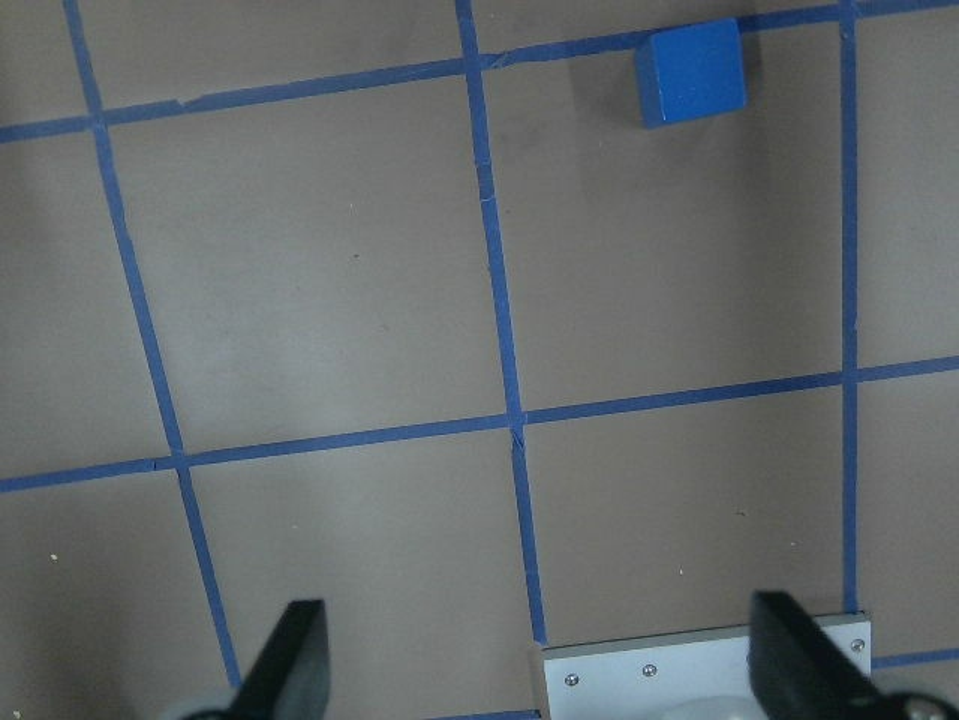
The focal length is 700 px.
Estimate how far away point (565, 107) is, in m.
0.450
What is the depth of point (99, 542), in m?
0.525
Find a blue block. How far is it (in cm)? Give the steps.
Location: (691, 75)
Endpoints: (638, 82), (741, 64)
Size in pixels = sqrt((741 - 638)^2 + (82 - 64)^2) = 105 px
Actual size: about 6.1 cm
Distance = focal length * actual size / size in pixels = 700 * 6.1 / 105 = 40.7 cm
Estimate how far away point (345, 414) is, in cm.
50.0
